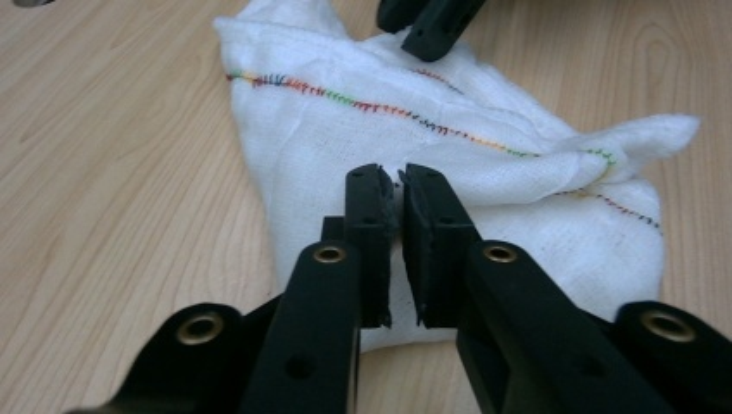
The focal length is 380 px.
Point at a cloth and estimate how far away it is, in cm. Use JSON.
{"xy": [344, 106], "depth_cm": 15.7}
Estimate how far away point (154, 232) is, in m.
0.162
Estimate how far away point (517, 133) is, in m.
0.150
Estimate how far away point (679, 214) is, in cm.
14.3
